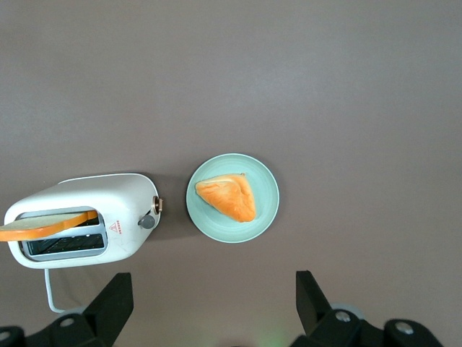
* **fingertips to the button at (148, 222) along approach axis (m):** 0.314
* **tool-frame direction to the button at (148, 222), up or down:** down
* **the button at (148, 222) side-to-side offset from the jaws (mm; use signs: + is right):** -139
